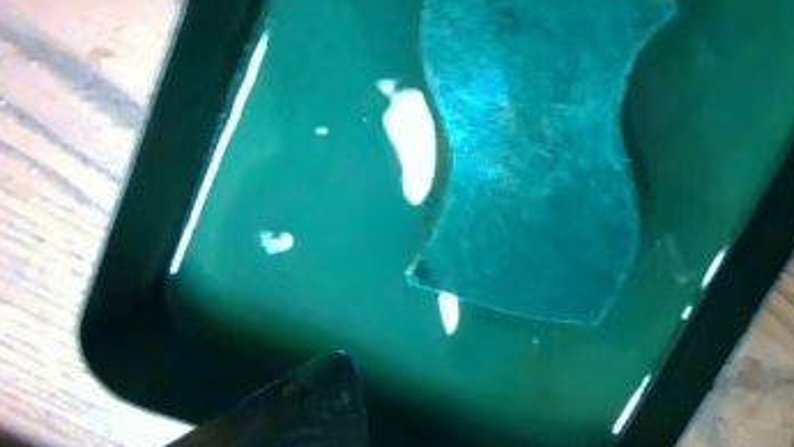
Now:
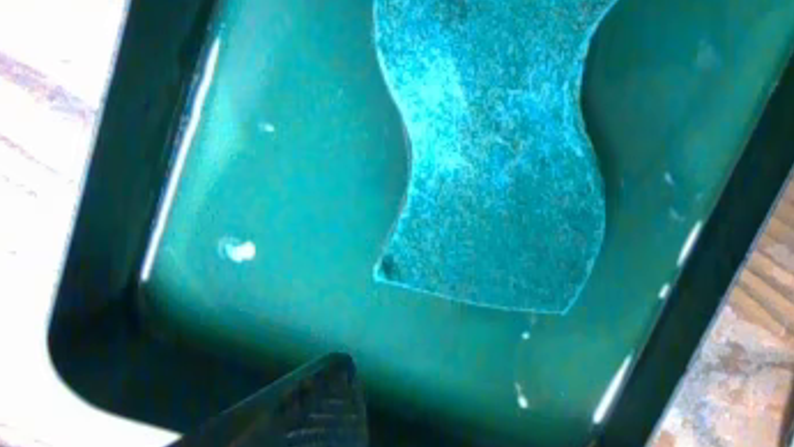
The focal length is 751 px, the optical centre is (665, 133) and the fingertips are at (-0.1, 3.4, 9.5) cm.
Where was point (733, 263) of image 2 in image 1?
[766, 281]
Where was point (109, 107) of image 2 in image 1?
[159, 101]
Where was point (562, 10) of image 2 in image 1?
[613, 27]
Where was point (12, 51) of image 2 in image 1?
[54, 40]
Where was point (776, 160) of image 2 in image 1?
out of view
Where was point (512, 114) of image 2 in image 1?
[556, 127]
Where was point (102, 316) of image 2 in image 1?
[131, 309]
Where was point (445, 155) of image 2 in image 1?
[485, 164]
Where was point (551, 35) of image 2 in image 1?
[599, 52]
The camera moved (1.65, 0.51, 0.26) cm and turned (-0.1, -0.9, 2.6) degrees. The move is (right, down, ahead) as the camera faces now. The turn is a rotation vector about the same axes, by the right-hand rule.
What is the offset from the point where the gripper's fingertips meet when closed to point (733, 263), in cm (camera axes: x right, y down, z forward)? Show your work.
Match in image 1: (766, 281)
Lens distortion: small
Corrected for the turn = (766, 281) rotated by (0.1, 0.9, -2.6) degrees = (785, 275)
Shift in x = 785 - 733 = 52 px
Pixels from centre = 785 - 665 = 120 px
Depth = (focal length * move right - pixels from centre * move ahead) / shift = (751 * 1.65 - 120 * 0.26) / 52 = (1239.15 - 31.2) / 52 = 1207.95 / 52 = 23.2 cm
Right of the camera = (x - centre x) * depth / focal length = (733 - 665) * 23.2 / 751 = 2.1 cm
Down from the camera = (y - centre y) * depth / focal length = (263 - 133) * 23.2 / 751 = 4.0 cm
Offset = (right, down, depth) - fingertips = (2.1, 4.0, 23.2) - (-0.1, 3.4, 9.5) = (2.2, 0.6, 13.7) cm
Is that point where the fingertips would close? no
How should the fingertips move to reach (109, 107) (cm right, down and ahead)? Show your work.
Match in image 1: (159, 101)
Lens distortion: small
Corrected for the turn = (159, 101) rotated by (0.1, 0.9, -2.6) degrees = (175, 123)
Shift in x = 175 - 109 = 66 px
Pixels from centre = 175 - 665 = -490 px
Depth = (focal length * move right - pixels from centre * move ahead) / shift = (751 * 1.65 - (-490) * 0.26) / 66 = (1239.15 - (-127.4)) / 66 = 1366.55 / 66 = 20.7 cm
Right of the camera ≈ -15.5 cm
Down from the camera ≈ -0.7 cm
Offset = (right, down, depth) - fingertips = (-15.5, -0.7, 20.7) - (-0.1, 3.4, 9.5) = (-15.4, -4.1, 11.2) cm
Is that point where the fingertips would close? no
